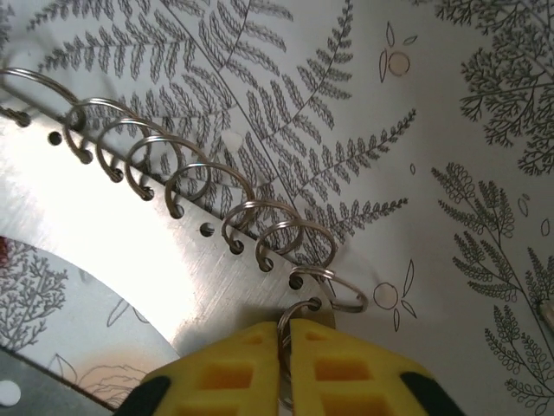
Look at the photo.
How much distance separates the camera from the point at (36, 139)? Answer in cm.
I'd estimate 9.8 cm.
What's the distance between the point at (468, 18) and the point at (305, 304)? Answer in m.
The distance is about 0.105 m.
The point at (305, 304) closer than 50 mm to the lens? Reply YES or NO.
NO.
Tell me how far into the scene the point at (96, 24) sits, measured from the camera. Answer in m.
0.100 m.
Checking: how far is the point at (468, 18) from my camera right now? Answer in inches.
4.3 in.
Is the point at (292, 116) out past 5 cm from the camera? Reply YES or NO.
YES.
